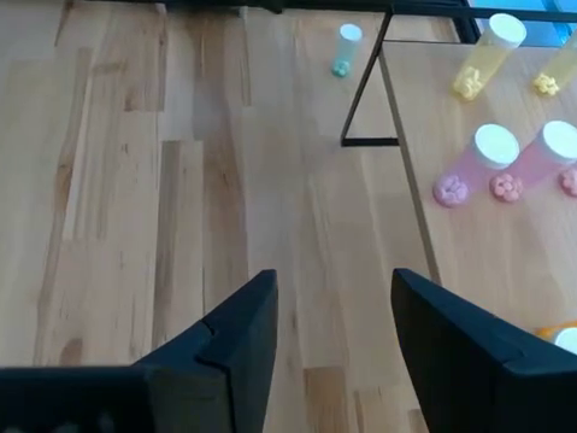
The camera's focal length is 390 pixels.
If air were blown at the ribbed matt white plastic cap at (495, 144) from the photo's middle outward, which way would the ribbed matt white plastic cap at (495, 144) be pushed, left or right?
right
To hold on to the yellow bottle at (504, 35) with a single half-width crop, which side should I cut away, right or left?
left
Which side of the yellow bottle at (504, 35) do I put my fingers on to slide it closer to the gripper, left or right, in the camera view?
right
